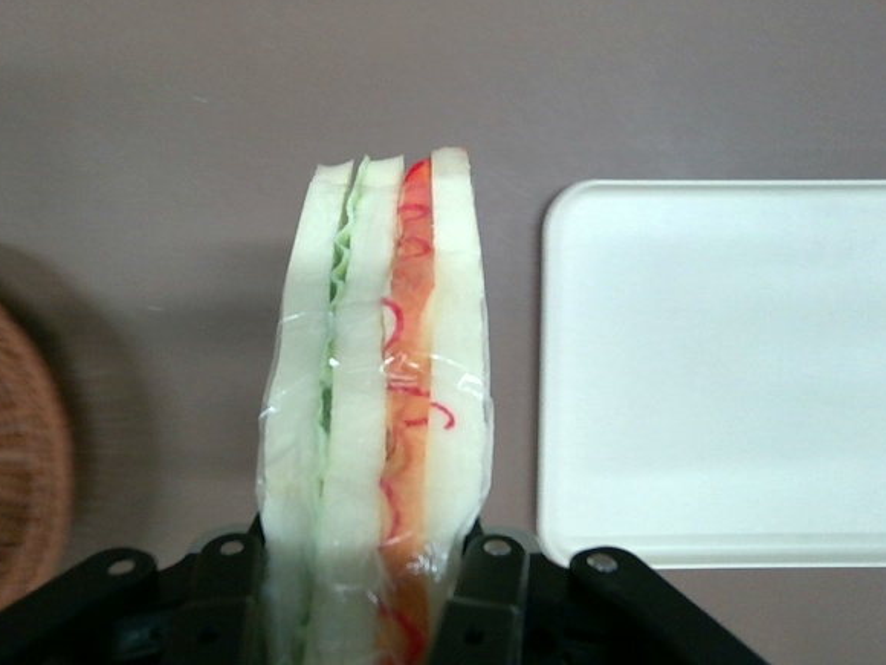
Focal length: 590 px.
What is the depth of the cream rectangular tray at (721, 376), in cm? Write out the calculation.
Actual span ≈ 26.8 cm
Edges: (721, 182), (721, 567)
Span in the image = 567 − 182 = 385 px
Depth = focal length × actual span ÷ span in the image = 590 × 26.8 ÷ 385 = 41.1 cm
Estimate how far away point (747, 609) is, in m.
0.422
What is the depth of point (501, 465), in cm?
41.1
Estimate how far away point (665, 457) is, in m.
0.407
